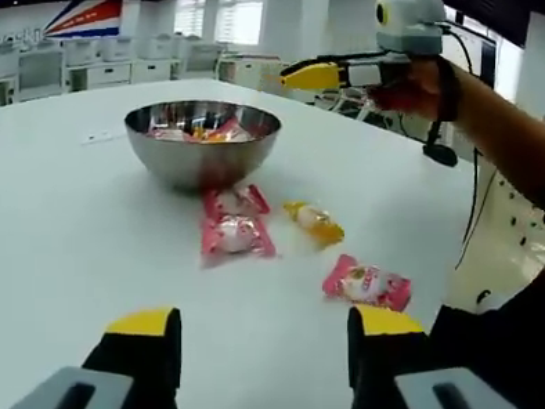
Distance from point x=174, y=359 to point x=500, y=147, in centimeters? ~37.8 cm
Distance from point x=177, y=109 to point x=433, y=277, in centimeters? ~40.4 cm
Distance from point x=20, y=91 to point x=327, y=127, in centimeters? ~222.2 cm
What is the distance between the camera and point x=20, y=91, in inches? ~56.4 in
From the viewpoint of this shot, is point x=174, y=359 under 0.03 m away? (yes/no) no
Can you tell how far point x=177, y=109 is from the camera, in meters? ~0.403 m
